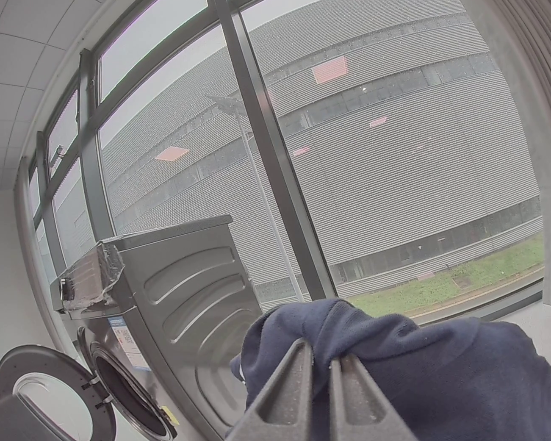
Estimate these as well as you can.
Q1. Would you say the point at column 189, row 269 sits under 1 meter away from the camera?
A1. Yes.

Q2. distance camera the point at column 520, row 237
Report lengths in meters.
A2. About 0.622 meters from the camera.

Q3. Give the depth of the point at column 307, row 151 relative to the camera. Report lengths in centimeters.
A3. The camera is 95.7 centimeters from the point at column 307, row 151.

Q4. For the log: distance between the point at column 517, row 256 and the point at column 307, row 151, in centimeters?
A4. Roughly 114.6 centimeters.

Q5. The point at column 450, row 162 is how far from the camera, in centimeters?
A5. It's roughly 71.7 centimeters from the lens.

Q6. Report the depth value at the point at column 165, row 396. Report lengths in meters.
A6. Approximately 0.329 meters.

